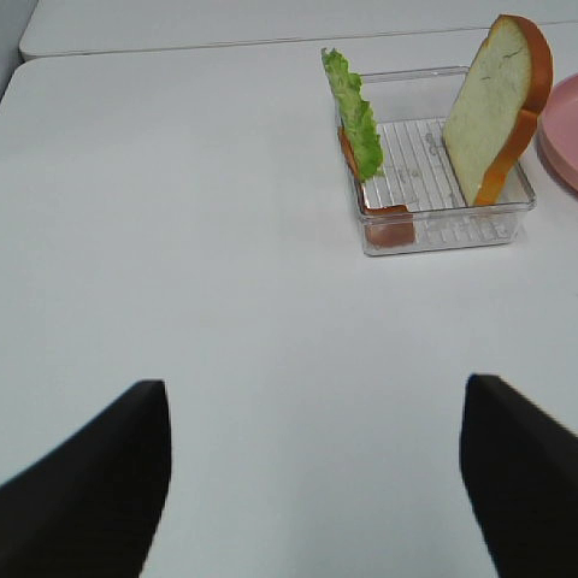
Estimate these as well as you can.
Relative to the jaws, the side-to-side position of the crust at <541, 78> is 0.163 m right.
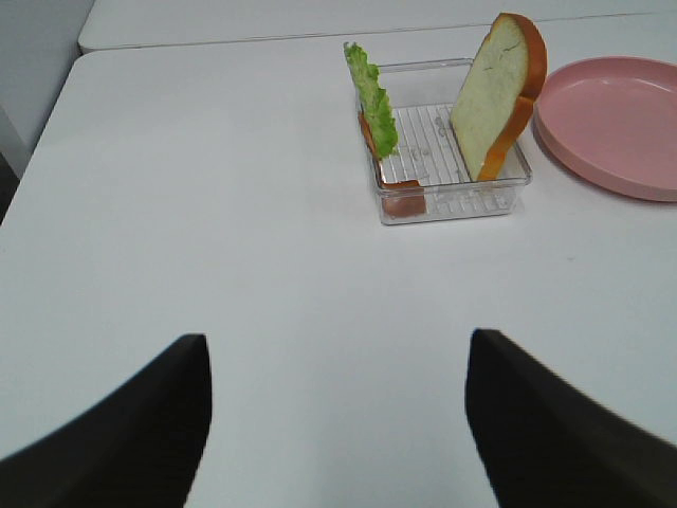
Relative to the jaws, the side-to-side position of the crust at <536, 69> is 0.163 m right.
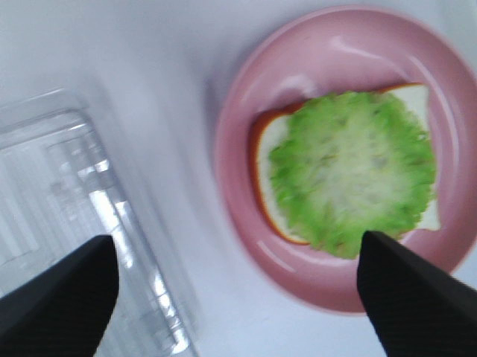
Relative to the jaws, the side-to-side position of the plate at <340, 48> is 0.074 m right.
